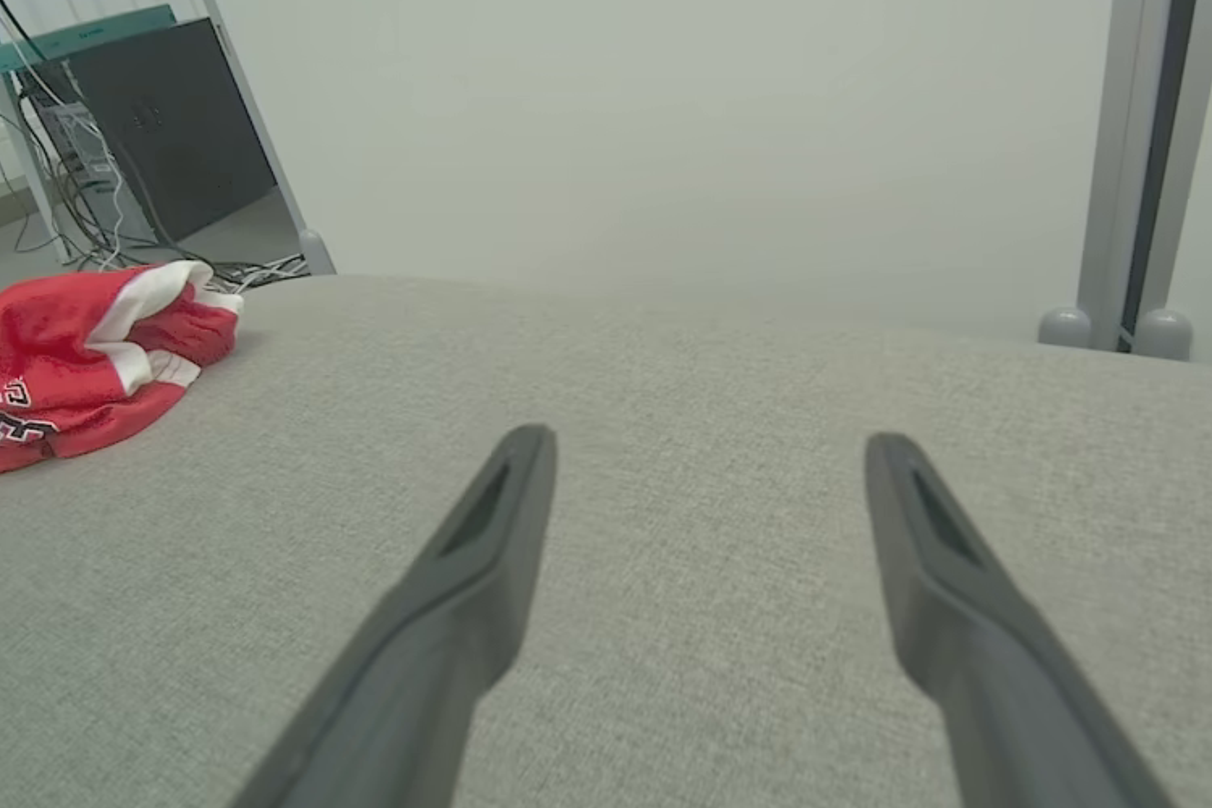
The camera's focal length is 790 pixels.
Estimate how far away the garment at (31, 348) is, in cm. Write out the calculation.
Real span ~ 8.9 cm
Endpoints: (15, 283), (59, 457)
Span in the image = sqrt((59 - 15)**2 + (457 - 283)**2) = 179 px
Distance from the camera = focal length * real span / span in the image = 790 * 8.9 / 179 = 39.3 cm
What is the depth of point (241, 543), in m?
0.301
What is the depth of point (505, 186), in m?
0.856
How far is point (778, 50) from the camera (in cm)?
62.9
